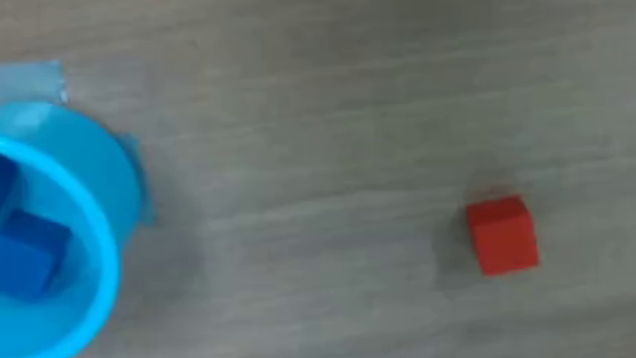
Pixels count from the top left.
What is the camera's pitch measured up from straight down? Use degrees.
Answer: 20 degrees.
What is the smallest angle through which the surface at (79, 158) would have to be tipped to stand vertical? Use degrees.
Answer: 9 degrees.
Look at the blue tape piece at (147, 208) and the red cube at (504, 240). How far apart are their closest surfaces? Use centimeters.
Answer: 14 cm.
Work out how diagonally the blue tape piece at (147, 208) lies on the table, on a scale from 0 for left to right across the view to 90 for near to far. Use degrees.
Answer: 79 degrees.
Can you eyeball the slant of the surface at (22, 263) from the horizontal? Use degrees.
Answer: 5 degrees.
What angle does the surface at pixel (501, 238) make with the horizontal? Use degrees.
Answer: 2 degrees.
